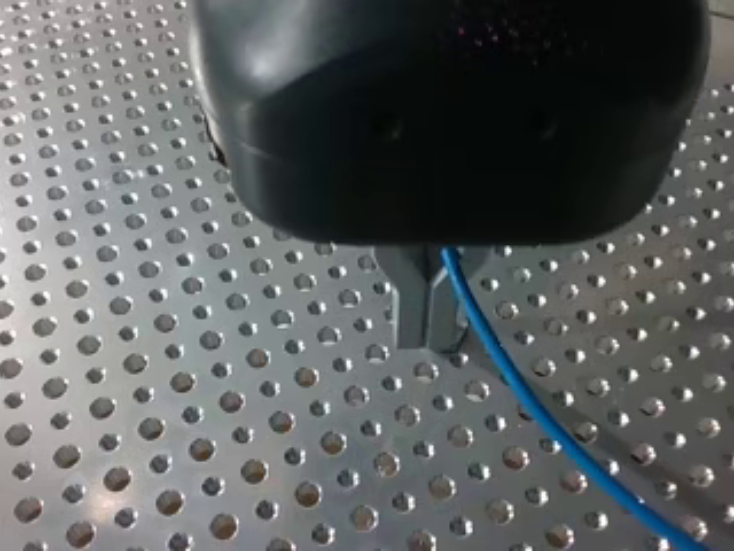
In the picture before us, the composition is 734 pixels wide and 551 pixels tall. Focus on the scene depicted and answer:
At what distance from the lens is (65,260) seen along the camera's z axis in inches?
11.35

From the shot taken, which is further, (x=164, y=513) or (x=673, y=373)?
(x=673, y=373)

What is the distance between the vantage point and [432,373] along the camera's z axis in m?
0.26

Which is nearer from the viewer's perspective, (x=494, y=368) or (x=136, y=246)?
(x=494, y=368)

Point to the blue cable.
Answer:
(558, 432)

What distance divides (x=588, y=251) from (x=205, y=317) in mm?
163

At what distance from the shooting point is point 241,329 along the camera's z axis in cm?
27.2

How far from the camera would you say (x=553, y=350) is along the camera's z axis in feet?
0.88

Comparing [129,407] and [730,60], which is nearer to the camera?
[129,407]

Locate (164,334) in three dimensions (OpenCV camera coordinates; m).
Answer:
(-0.078, 0.022, 0.267)

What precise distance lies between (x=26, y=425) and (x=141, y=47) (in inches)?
8.66

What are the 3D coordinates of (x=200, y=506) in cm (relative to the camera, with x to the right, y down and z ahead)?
(-5.4, 7.5, 22.6)

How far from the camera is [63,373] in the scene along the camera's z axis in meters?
0.26

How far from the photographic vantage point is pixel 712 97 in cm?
36.7

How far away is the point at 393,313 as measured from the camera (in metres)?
0.25

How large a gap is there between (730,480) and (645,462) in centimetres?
2.9

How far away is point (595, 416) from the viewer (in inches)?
9.86

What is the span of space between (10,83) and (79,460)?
21.7 cm
